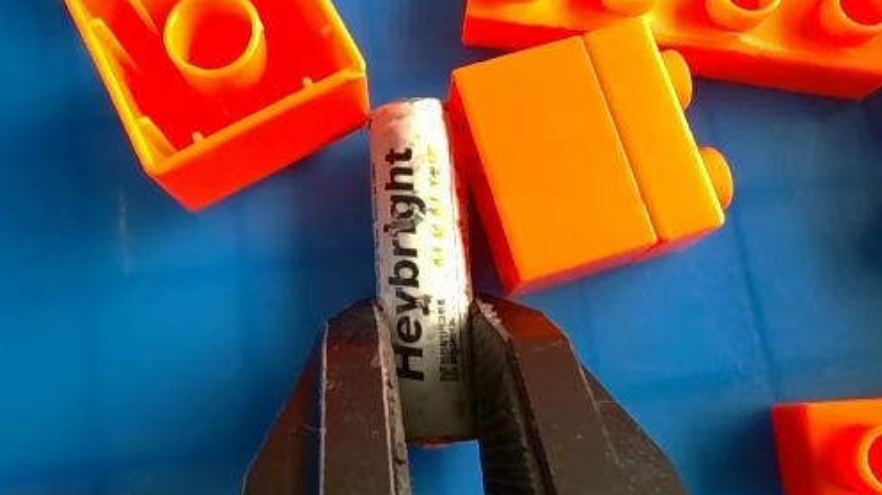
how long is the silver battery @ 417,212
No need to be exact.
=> Around 2 inches.
